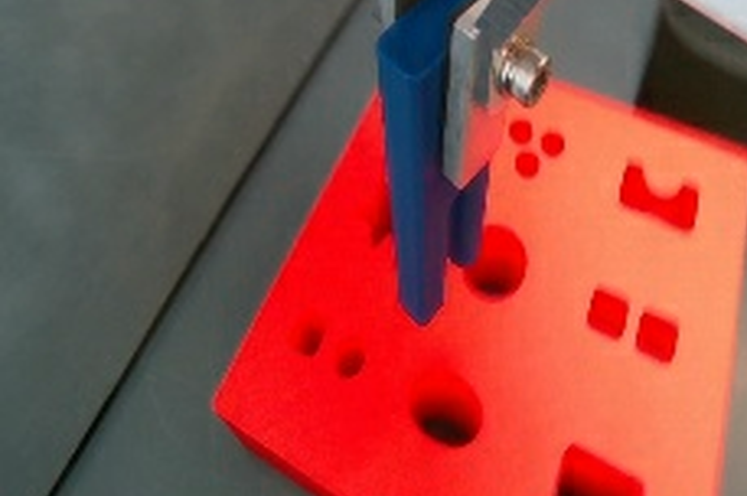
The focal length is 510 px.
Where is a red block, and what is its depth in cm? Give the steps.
Location: (549, 448)
Edges: (254, 329), (727, 381)
Apparent span = √((727 − 254)² + (381 − 329)²) = 476 px
Physical span ≈ 23.9 cm
Depth = focal length × physical span ÷ apparent span = 510 × 23.9 ÷ 476 = 25.6 cm
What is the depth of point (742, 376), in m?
0.29
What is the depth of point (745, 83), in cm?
32.1
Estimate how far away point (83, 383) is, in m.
0.30
